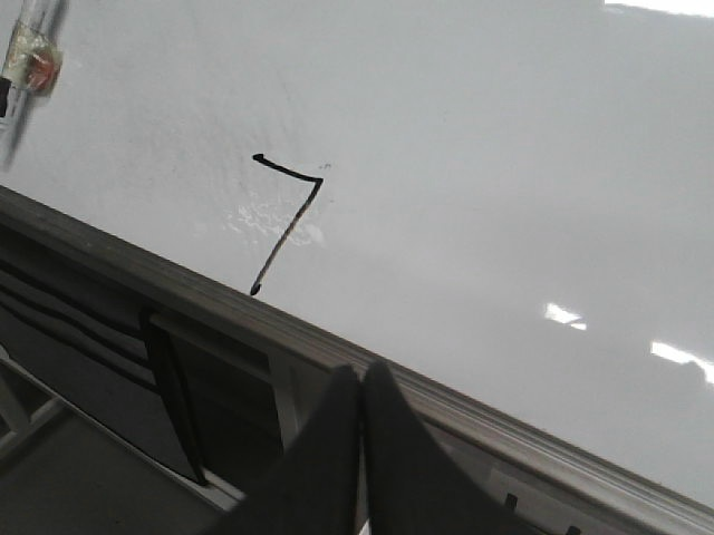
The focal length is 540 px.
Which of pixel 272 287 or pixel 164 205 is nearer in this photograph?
pixel 272 287

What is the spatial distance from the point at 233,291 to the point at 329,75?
0.14 meters

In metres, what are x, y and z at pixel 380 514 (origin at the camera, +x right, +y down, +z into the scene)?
(0.002, 0.030, 0.065)

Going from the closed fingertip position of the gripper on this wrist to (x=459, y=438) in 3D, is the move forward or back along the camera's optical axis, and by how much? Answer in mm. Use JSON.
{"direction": "forward", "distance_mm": 145}

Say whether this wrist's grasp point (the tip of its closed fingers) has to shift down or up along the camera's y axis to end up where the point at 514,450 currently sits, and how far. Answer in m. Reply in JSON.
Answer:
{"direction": "down", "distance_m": 0.057}

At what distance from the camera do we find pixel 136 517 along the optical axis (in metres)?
1.10

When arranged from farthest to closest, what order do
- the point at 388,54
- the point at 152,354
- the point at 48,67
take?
the point at 152,354, the point at 48,67, the point at 388,54

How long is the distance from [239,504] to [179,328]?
0.43 metres

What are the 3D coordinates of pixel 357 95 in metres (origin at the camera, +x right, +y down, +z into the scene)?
(-0.002, -0.089, 0.302)

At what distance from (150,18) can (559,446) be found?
1.165 ft

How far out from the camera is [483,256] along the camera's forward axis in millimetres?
267

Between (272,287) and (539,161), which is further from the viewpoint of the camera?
(272,287)

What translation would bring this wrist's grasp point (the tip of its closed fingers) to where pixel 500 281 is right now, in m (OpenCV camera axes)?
(0.066, -0.019, 0.146)

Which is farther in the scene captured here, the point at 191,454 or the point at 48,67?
the point at 191,454

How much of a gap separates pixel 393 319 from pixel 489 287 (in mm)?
53

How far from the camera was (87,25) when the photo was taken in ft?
1.28

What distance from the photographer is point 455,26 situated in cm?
27.9

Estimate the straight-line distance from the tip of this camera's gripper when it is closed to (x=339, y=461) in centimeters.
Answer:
4.1

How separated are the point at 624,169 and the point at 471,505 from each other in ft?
0.71

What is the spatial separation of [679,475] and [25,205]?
442 millimetres

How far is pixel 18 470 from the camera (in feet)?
3.88

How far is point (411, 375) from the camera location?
0.913ft

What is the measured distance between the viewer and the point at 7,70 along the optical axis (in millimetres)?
387

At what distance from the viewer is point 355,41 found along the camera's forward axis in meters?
0.30

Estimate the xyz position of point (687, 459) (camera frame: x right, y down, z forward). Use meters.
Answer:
(0.135, 0.084, 0.227)

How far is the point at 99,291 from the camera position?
1.659 ft

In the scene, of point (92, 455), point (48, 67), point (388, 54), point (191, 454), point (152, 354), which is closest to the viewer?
point (388, 54)
